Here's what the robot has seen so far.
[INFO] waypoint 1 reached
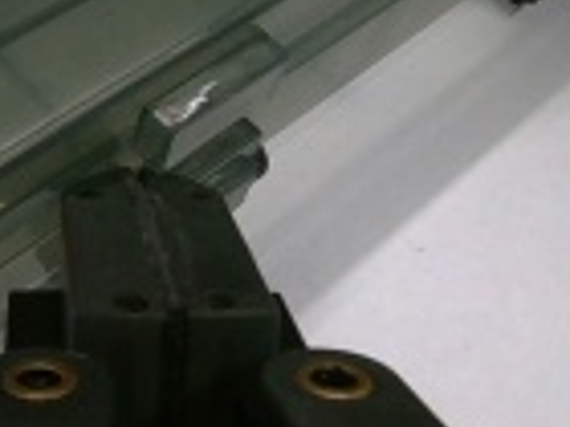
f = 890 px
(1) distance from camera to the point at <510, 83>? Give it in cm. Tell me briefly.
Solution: Estimated at 19.0 cm.
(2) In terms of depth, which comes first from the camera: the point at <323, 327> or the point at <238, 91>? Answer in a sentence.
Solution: It looks like the point at <238, 91> is nearer.
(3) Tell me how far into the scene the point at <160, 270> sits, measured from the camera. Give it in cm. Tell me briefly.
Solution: 8.5 cm or so.
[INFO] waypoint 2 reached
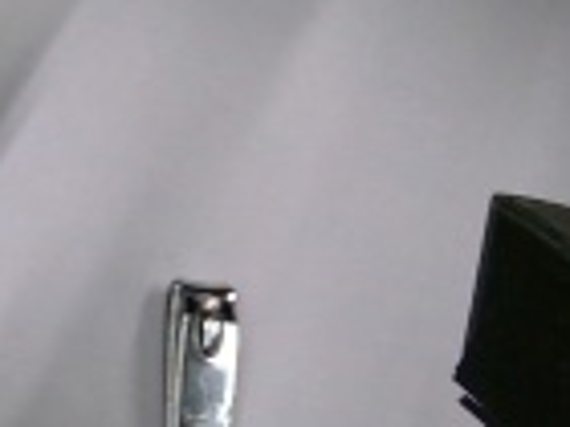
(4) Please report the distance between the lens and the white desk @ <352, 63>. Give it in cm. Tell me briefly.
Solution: 21.4 cm or so.
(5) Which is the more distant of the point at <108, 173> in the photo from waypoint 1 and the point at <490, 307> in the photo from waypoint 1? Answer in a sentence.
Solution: That would be the point at <490, 307> in the photo from waypoint 1.
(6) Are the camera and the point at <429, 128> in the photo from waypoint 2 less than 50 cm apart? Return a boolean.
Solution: true
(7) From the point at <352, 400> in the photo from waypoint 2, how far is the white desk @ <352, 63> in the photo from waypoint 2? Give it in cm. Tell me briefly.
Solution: Straight line: 7.9 cm.
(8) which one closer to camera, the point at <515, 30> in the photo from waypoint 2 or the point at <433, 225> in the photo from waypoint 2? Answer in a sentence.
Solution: That's the point at <433, 225> in the photo from waypoint 2.
